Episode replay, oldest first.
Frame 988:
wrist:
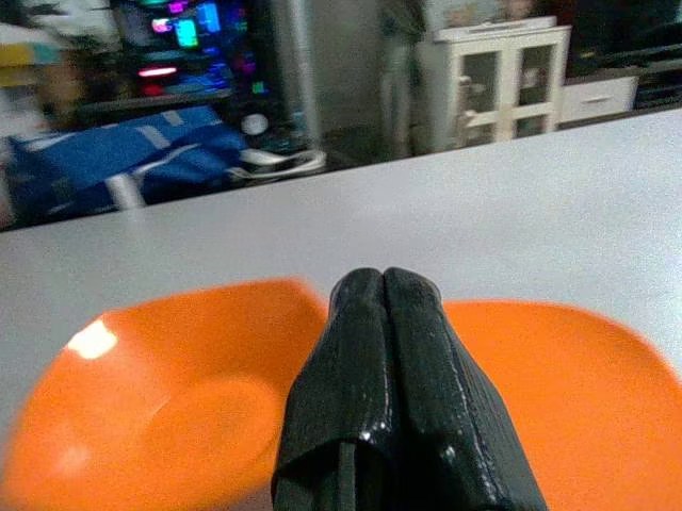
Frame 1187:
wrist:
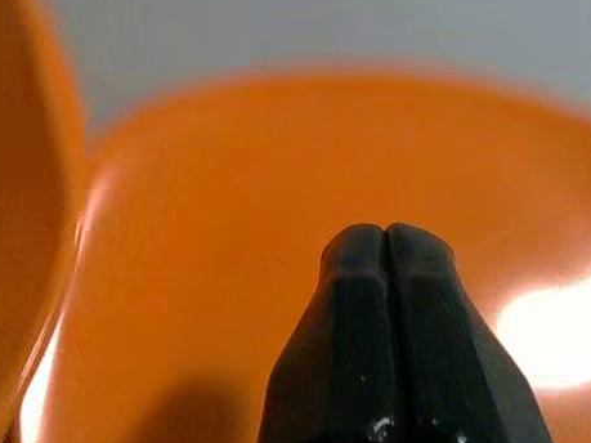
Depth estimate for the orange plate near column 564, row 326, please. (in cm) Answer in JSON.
{"estimate_cm": 15.8}
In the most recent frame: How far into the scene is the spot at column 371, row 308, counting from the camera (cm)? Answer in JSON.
{"estimate_cm": 7.0}
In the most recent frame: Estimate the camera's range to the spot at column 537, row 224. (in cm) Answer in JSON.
{"estimate_cm": 17.4}
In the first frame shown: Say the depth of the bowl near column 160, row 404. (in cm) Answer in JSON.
{"estimate_cm": 29.9}
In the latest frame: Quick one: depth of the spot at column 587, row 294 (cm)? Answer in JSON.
{"estimate_cm": 16.2}
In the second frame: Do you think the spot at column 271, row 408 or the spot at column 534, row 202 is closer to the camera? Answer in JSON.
{"estimate": "spot at column 271, row 408"}
